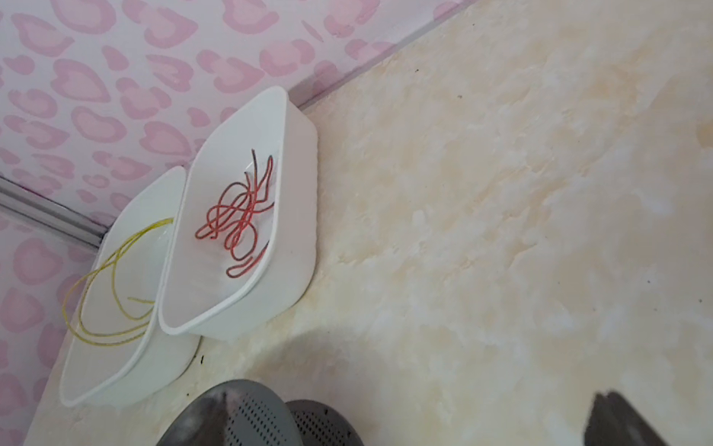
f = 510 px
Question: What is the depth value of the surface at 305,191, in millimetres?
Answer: 516 mm

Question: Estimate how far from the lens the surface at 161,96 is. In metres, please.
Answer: 0.702 m

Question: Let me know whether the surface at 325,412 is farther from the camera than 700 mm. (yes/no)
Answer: No

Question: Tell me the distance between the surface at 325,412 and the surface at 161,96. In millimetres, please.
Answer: 471 mm

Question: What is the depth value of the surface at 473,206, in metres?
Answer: 0.400 m

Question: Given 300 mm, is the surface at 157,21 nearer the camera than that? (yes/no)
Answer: No

